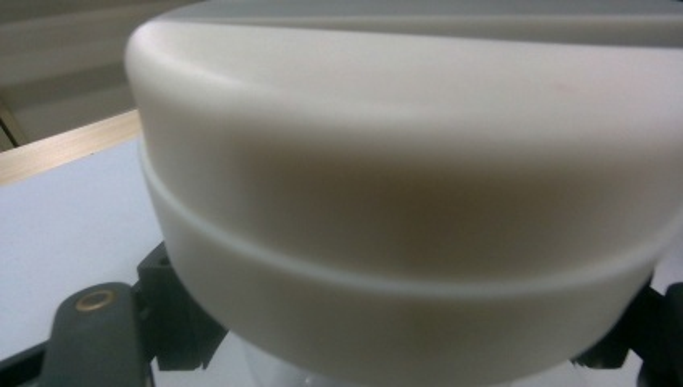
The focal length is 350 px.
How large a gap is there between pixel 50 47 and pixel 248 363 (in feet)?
4.55

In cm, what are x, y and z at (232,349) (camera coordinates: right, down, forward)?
(-3.9, 5.6, 12.5)

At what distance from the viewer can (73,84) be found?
1.15 m

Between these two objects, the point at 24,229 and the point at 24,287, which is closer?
the point at 24,287

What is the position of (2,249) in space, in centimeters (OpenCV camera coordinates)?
(-16.8, 2.7, 17.2)

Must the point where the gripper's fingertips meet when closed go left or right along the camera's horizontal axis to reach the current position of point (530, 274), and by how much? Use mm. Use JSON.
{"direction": "right", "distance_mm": 20}

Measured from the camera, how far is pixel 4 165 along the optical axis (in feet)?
0.89

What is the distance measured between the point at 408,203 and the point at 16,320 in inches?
6.94

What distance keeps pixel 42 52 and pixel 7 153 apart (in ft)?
3.58

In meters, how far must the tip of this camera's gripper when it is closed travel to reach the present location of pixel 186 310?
0.06

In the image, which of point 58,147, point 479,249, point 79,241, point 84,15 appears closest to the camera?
point 479,249

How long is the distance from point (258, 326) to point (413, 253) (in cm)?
3.1

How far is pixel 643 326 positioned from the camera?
71mm

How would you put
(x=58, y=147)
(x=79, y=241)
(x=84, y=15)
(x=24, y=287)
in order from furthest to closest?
(x=84, y=15) > (x=58, y=147) > (x=79, y=241) > (x=24, y=287)

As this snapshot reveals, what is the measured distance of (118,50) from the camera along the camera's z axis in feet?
4.00

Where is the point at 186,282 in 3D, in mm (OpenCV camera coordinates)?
(-31, 18, 69)

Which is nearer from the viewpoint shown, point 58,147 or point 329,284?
point 329,284

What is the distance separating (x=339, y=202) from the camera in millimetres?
50

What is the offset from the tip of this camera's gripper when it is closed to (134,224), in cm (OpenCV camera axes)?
(-12.1, 0.9, 7.3)

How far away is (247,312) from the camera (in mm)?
61

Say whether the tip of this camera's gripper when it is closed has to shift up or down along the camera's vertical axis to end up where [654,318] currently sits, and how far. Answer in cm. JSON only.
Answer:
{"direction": "down", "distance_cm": 1.7}

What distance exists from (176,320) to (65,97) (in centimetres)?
143.8

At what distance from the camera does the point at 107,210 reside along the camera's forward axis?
0.20 metres

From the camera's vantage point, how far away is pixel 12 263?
16.5cm

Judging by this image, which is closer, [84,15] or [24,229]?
[24,229]

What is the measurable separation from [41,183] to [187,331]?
0.704 feet

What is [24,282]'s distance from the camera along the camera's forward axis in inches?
6.13
